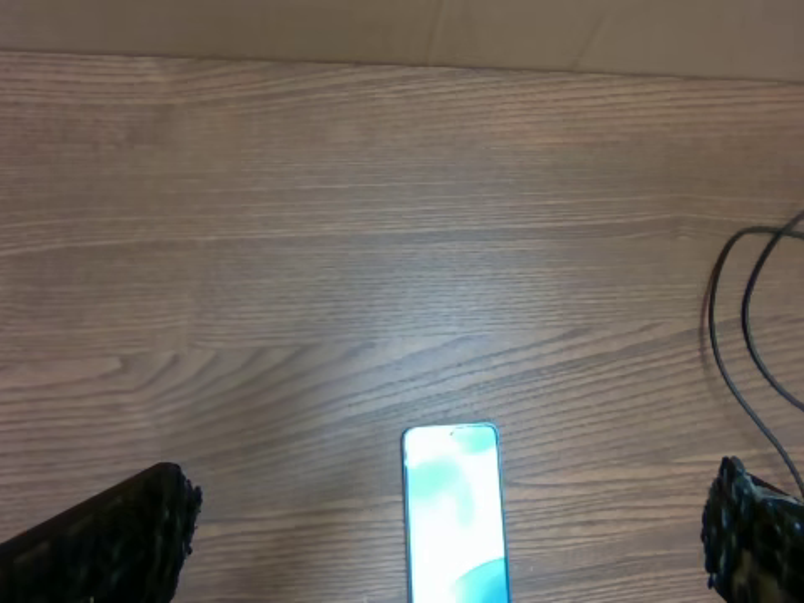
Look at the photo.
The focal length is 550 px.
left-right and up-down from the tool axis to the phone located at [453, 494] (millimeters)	left by 3, down by 248
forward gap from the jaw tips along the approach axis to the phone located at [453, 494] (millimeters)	243
